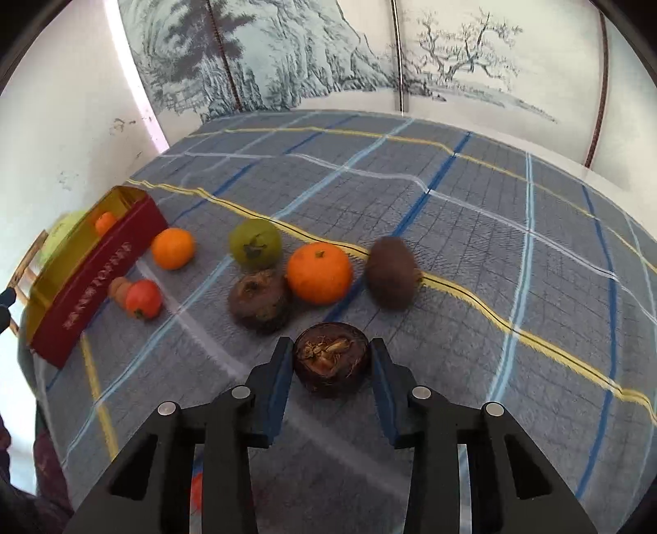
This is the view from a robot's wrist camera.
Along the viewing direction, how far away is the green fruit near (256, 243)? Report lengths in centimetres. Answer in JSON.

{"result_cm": 15.9}

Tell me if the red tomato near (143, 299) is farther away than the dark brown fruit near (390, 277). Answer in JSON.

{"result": true}

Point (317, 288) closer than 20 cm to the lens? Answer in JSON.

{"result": true}

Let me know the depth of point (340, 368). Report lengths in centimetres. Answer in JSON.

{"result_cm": 9.8}

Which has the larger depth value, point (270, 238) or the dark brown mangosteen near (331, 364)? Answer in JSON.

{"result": "point (270, 238)"}

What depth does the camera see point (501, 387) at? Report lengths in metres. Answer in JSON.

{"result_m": 0.104}

